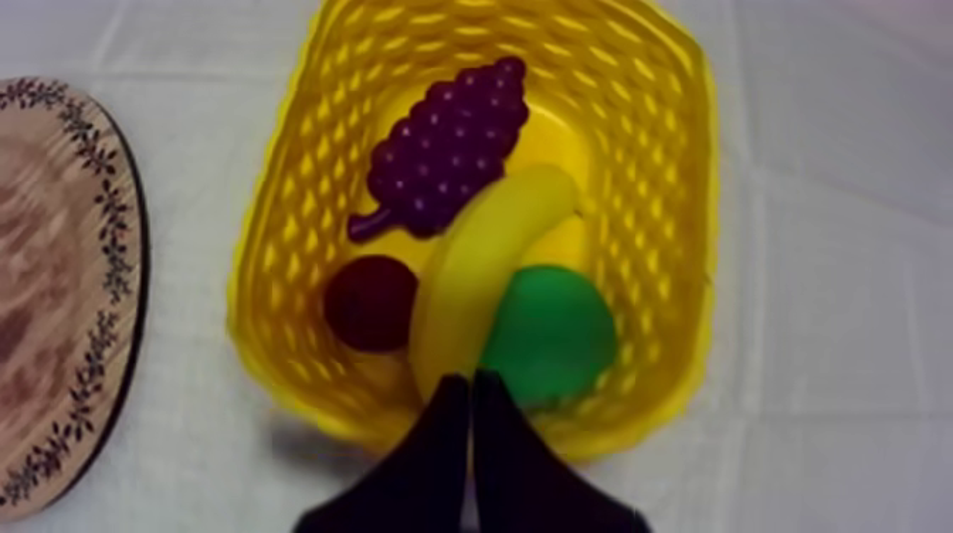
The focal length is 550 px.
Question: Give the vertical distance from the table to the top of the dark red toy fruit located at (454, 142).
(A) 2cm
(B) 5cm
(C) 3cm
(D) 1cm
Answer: (B) 5cm

